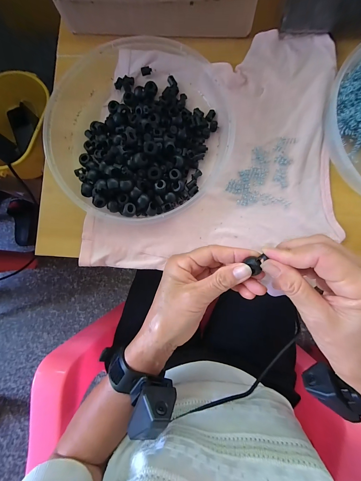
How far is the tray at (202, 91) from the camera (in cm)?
27.9
